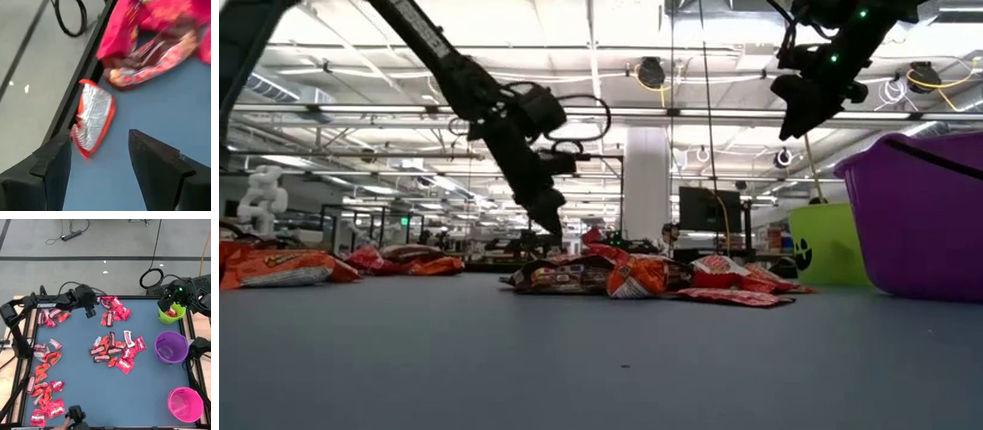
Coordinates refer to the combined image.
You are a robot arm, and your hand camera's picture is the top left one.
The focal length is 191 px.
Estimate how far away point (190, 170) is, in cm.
6.1
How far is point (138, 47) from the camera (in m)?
0.176
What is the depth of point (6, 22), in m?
1.673
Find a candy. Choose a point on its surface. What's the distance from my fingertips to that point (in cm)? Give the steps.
Where the fingertips would meet: pixel (102, 140), depth ≈ 11.0 cm
Candy: pixel (92, 117), depth ≈ 16.3 cm
Forward = object depth − fingertip depth = 16.3 − 11.0 = 5.3 cm
Right of the fingertips ≈ -0.3 cm
Down from the fingertips ≈ -1.0 cm
Straight-line distance = √(forward² + right² + down²) = √(5.3² + (-0.3)² + (-1.0)²) = 5.4 cm
